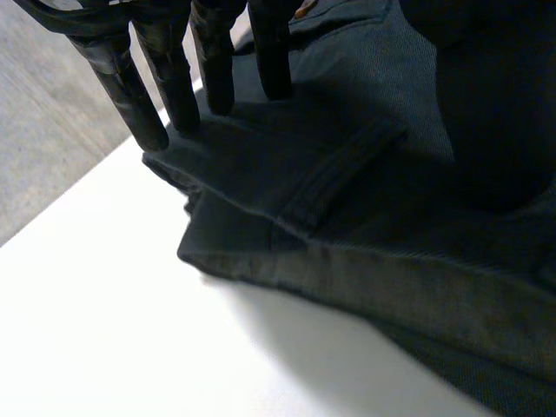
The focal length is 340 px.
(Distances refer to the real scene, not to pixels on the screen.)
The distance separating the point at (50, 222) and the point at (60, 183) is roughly 0.127 meters.
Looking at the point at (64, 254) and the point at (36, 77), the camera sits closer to the point at (64, 254).
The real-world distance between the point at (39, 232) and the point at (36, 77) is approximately 0.241 meters.
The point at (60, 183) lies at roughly 0.554 meters from the camera.
